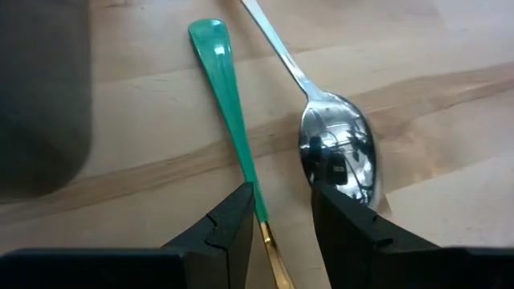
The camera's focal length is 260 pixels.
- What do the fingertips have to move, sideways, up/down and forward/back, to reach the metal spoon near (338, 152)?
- Right 2.4cm, up 1.4cm, forward 1.0cm
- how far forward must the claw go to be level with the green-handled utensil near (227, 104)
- 2.7cm
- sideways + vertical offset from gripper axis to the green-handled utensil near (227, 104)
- Left 2.5cm, up 3.2cm
